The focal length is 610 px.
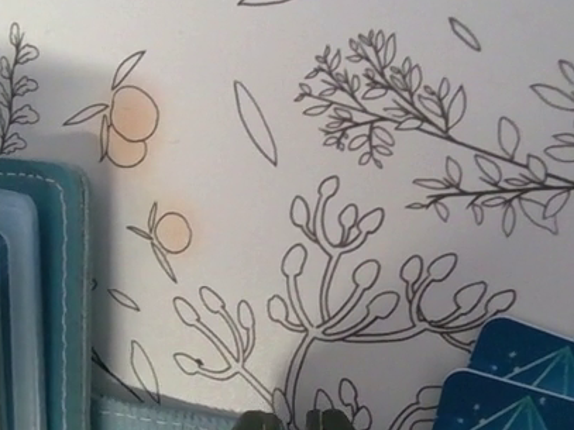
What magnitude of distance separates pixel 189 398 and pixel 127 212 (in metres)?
0.03

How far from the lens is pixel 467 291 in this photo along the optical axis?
8.6 cm

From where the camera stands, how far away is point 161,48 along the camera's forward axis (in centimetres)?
9.6

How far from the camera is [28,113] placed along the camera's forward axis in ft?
0.35

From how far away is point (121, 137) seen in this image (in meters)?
0.10

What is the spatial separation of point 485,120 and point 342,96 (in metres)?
0.02

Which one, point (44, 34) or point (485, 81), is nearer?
point (485, 81)

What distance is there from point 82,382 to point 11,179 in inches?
1.33

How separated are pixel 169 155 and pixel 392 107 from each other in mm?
37

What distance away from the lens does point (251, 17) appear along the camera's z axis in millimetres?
91

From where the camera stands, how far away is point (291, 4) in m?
0.09

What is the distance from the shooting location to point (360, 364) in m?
0.09

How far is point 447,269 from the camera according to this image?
0.09 metres

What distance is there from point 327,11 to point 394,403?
2.32 inches

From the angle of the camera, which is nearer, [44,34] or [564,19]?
[564,19]

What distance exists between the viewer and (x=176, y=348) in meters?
0.10

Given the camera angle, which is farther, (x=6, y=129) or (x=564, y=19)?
(x=6, y=129)

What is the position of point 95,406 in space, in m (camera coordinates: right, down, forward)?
(-0.033, 0.033, 0.102)

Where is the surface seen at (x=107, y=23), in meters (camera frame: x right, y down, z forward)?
(-0.029, -0.031, 0.099)

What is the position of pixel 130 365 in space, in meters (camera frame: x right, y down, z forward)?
(-0.028, 0.027, 0.107)
